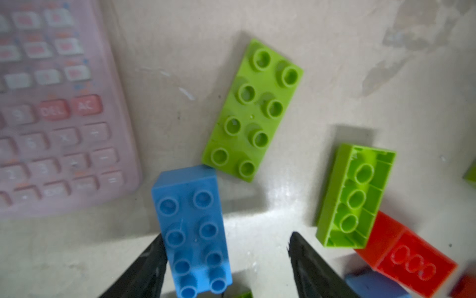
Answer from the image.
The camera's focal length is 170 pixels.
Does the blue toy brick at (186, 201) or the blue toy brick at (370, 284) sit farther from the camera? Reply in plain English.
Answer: The blue toy brick at (370, 284) is more distant.
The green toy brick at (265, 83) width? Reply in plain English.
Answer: Approximately 3.1 cm.
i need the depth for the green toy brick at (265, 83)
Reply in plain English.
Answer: The green toy brick at (265, 83) sits about 8.5 cm away.
